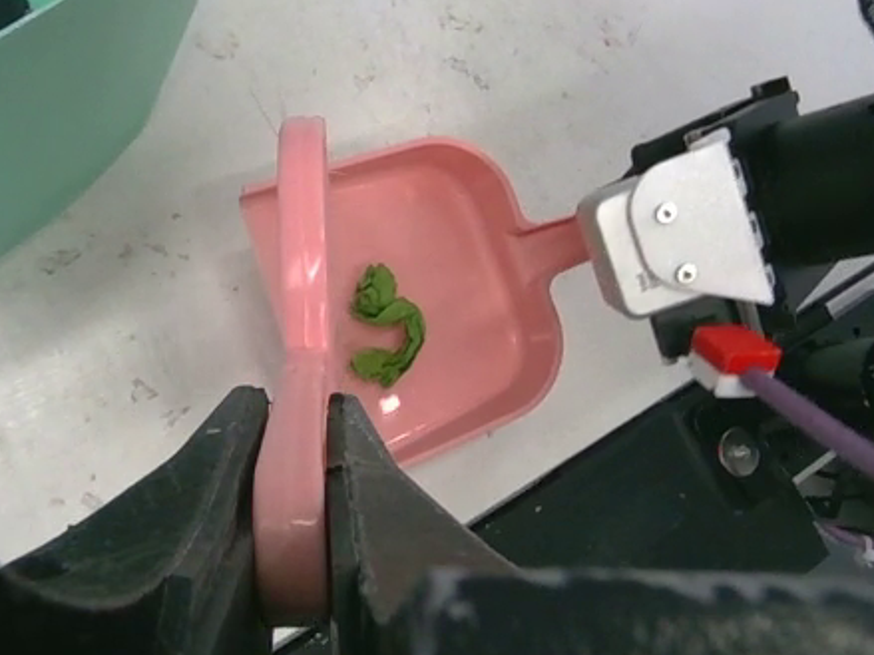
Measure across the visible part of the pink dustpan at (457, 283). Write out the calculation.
Physical span ≈ 15.2 cm
Edges: (457, 142), (457, 442)
Span in the image = 442 − 142 = 300 px
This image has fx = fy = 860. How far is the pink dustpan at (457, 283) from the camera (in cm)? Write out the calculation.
Depth = focal length × physical span / span in the image = 860 × 15.2 / 300 = 43.6 cm
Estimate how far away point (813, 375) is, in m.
0.527
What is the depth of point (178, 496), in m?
0.094
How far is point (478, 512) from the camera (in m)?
0.483
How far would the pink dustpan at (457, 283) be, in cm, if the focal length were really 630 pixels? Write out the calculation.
Depth = focal length × physical span / span in the image = 630 × 15.2 / 300 = 31.9 cm
